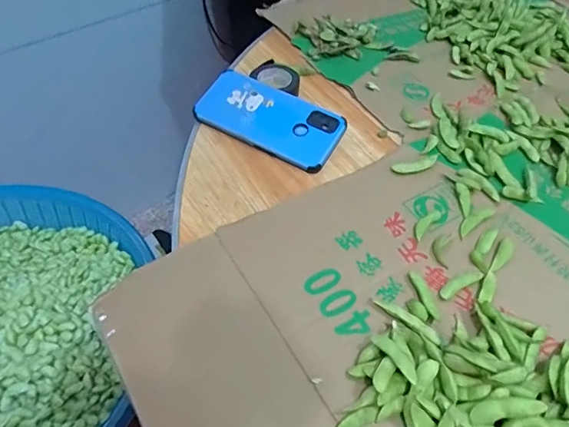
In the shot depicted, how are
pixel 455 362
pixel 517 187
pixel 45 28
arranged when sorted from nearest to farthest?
pixel 455 362 < pixel 517 187 < pixel 45 28

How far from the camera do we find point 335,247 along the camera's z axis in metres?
0.42

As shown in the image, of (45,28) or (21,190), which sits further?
(45,28)

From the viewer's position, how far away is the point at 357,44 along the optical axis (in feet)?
2.03

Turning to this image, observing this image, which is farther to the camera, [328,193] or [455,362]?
[328,193]

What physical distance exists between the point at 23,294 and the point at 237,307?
0.25 meters

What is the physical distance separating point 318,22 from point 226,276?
0.43 metres

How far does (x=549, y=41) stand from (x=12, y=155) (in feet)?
3.09

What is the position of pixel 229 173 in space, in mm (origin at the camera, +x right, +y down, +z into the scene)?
(-57, -41, 478)

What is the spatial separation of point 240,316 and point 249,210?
0.387ft

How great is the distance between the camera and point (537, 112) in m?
0.53

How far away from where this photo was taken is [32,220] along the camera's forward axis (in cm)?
64.4

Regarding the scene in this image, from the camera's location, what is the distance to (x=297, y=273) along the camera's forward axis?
39.6 cm

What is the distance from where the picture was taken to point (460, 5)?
67.1cm

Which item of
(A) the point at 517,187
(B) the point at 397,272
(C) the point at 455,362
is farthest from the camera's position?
(A) the point at 517,187

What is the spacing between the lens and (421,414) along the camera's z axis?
1.031 ft

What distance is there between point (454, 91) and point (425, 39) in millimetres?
120

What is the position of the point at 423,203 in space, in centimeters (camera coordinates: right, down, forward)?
(14.1, -1.0, 45.3)

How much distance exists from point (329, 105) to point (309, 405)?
0.35 meters

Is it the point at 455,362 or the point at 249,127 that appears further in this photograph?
the point at 249,127

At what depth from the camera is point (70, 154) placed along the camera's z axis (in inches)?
41.24

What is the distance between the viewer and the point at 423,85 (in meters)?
0.59

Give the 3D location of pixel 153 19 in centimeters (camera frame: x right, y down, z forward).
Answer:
(-28.7, -42.8, 102.1)
